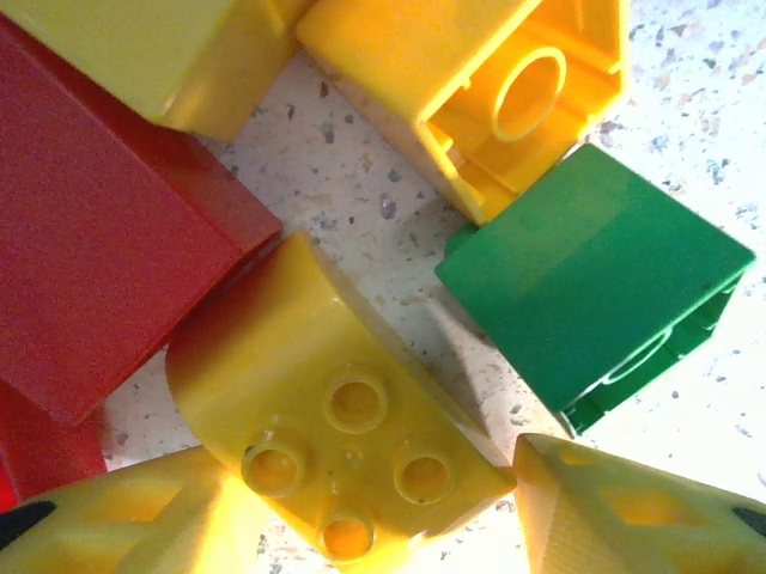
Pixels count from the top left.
- finger-to-green lego at pixel x=596, y=281 gap: 0.053 meters
- the yellow lego at pixel x=293, y=382 side relative to gripper (left/right): left
